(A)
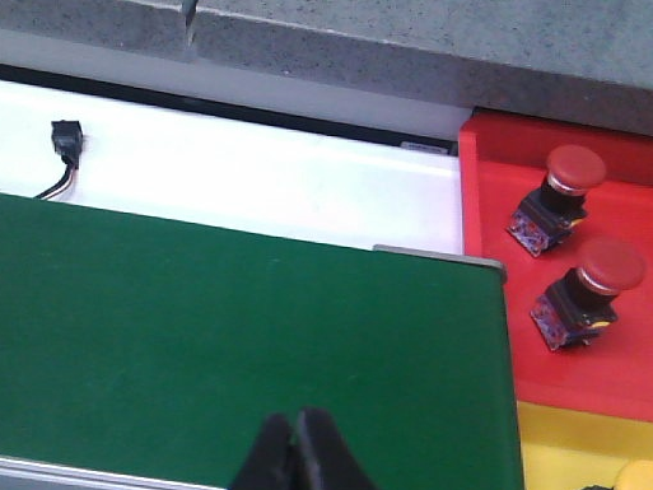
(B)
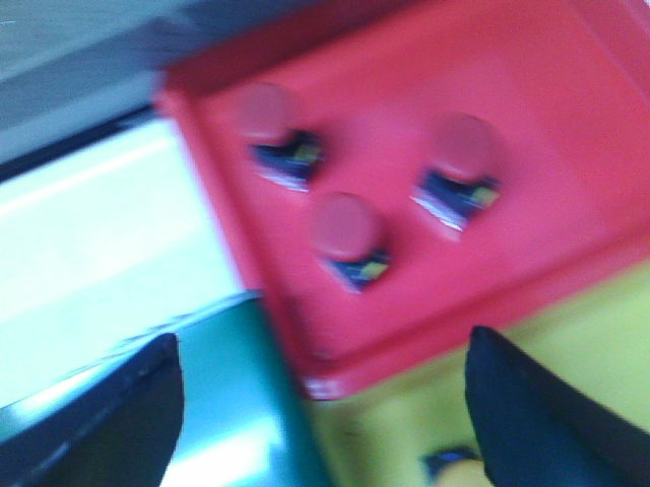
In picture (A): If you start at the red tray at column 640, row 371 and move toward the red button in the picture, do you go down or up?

up

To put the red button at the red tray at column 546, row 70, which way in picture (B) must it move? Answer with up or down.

up

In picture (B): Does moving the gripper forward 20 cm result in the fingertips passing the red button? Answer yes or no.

yes

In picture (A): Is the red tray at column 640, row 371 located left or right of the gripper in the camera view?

right

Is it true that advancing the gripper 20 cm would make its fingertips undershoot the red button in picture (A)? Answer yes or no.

yes

